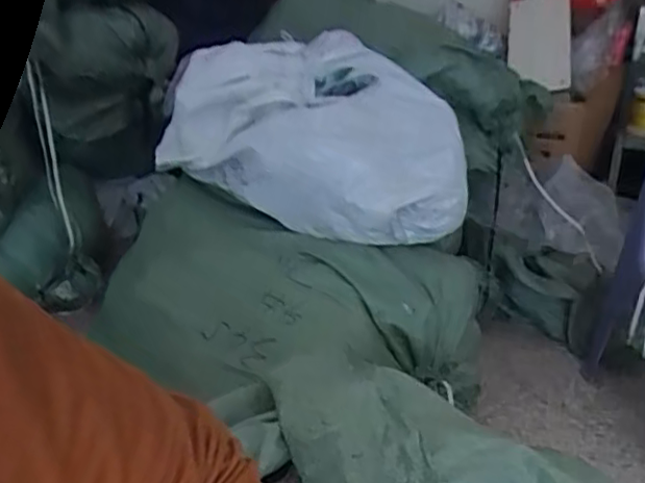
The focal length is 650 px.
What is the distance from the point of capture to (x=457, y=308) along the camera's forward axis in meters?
1.239

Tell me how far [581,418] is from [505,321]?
0.340m

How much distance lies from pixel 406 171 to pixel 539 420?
563 mm

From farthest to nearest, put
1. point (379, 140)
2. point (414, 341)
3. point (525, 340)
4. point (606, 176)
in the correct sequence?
point (606, 176) → point (525, 340) → point (379, 140) → point (414, 341)

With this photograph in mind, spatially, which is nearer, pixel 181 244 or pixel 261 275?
pixel 261 275

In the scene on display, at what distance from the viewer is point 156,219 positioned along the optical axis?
1.334m

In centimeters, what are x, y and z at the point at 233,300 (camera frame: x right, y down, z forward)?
(-15.7, 10.4, 115.4)

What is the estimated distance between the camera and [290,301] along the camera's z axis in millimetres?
1104

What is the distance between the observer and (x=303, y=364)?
2.747 feet

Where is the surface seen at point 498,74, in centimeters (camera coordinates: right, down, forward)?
(41.4, -39.3, 153.2)

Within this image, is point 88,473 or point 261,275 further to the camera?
point 261,275

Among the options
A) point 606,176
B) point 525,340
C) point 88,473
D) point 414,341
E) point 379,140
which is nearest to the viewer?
point 88,473

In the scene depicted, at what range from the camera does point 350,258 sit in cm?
118.3

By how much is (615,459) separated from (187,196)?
0.973 meters

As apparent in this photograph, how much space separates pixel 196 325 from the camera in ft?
3.791

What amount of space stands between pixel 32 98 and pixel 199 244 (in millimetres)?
576

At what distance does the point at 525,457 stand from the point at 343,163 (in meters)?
0.636

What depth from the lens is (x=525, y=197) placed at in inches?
66.48

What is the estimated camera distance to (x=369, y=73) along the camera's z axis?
4.615 feet

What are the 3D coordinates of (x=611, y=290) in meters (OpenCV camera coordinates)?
(0.601, 0.103, 1.358)

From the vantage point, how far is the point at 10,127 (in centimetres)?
148.3

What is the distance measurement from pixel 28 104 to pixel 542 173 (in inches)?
50.88

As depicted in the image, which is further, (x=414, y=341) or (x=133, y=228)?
(x=133, y=228)
